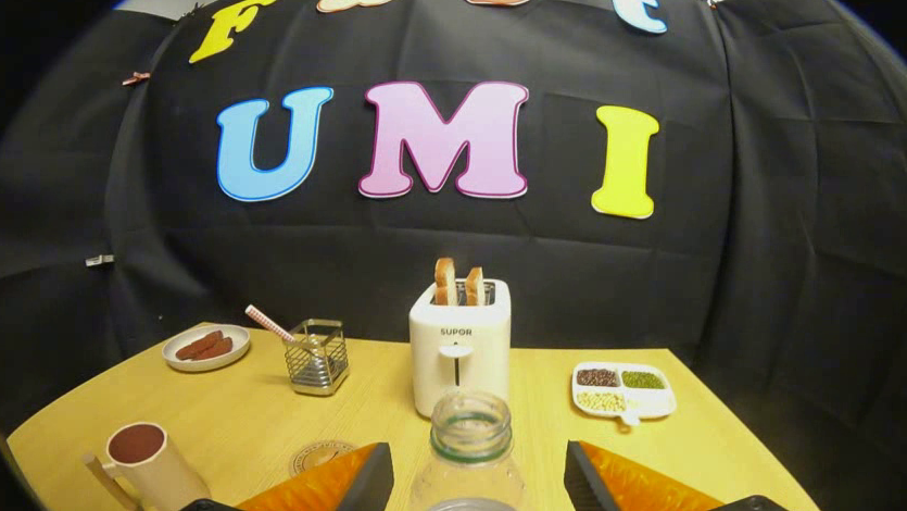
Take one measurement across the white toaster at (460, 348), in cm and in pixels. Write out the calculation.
True size ≈ 11.8 cm
Edges: (411, 351), (510, 345)
Size in the image = √((510 - 411)² + (351 - 345)²) = 99 px
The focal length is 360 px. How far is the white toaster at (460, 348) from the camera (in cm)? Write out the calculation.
Depth = focal length × true size / size in the image = 360 × 11.8 / 99 = 42.9 cm
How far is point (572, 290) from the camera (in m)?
0.76
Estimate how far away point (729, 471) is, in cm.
29.4
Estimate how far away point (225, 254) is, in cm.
71.9
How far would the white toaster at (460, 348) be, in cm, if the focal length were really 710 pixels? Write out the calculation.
Depth = focal length × true size / size in the image = 710 × 11.8 / 99 = 84.6 cm
